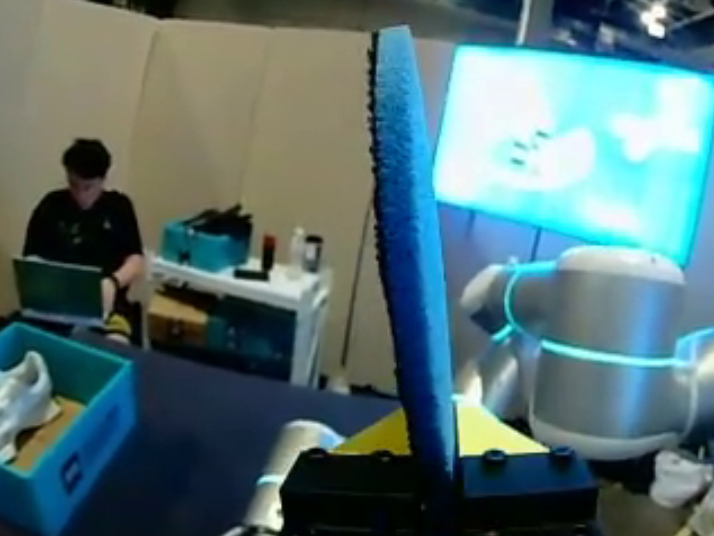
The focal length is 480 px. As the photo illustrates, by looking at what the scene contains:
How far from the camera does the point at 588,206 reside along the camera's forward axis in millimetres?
1500

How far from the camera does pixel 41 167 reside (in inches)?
86.53

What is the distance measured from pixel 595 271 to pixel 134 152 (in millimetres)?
2943

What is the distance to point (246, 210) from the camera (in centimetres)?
258.0

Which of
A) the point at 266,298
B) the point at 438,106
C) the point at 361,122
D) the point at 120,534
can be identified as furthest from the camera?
the point at 361,122

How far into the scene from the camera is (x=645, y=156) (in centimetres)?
132.2

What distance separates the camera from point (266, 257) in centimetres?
215.5

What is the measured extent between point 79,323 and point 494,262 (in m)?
1.77

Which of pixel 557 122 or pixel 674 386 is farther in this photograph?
pixel 557 122

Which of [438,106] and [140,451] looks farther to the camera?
[438,106]

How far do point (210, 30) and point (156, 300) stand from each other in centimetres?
155.8

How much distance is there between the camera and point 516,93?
1609 mm

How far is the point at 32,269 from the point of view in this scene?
4.405 feet

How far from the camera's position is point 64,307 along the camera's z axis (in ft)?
4.69

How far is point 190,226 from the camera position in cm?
202.6

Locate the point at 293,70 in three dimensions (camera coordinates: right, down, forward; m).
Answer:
(-0.363, -1.027, 2.365)

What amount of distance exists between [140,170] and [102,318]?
59.26 inches

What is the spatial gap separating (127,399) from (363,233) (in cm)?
168.6

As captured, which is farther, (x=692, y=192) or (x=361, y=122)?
(x=361, y=122)

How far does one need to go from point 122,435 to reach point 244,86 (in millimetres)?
2132

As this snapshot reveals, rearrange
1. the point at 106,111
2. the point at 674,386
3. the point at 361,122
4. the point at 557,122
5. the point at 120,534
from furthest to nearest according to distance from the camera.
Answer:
the point at 106,111, the point at 361,122, the point at 557,122, the point at 120,534, the point at 674,386

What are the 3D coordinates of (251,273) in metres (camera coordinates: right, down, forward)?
(-0.466, 0.030, 2.059)

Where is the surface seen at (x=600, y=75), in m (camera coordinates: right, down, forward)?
(0.819, -0.657, 1.378)
